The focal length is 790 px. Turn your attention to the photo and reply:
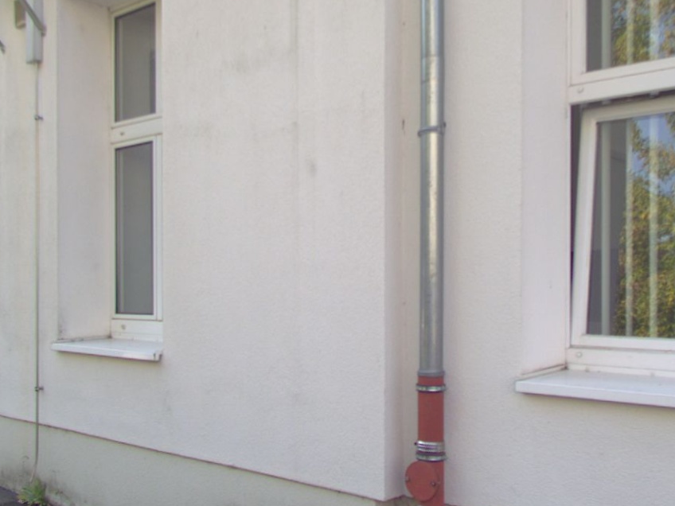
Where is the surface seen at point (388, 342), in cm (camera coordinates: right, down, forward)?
(22, 38, 341)

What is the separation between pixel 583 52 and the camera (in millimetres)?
3427

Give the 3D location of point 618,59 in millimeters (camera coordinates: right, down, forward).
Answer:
(1168, -780, 3325)

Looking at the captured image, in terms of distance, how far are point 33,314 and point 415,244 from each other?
3071 millimetres

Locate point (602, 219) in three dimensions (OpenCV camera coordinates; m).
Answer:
(1.15, -0.14, 3.45)

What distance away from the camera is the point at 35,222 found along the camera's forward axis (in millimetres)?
5380

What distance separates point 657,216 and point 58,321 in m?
3.68

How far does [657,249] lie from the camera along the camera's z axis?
3.50 meters

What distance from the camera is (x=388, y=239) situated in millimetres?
3454

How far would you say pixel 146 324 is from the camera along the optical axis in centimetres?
529

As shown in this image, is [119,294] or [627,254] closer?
[627,254]

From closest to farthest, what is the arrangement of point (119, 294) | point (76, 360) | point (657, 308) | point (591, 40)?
point (657, 308) → point (591, 40) → point (76, 360) → point (119, 294)

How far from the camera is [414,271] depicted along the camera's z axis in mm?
3537

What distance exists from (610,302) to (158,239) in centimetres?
293

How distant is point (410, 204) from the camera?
356 cm

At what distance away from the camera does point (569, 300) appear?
132 inches

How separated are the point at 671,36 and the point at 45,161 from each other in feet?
12.9

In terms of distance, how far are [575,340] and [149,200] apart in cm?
339

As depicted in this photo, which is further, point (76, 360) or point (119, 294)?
point (119, 294)

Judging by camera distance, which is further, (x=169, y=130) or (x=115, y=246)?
(x=115, y=246)

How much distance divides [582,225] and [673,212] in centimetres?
39

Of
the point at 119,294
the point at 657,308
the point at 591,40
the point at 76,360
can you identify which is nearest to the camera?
the point at 657,308

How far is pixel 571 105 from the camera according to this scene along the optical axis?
3.41m
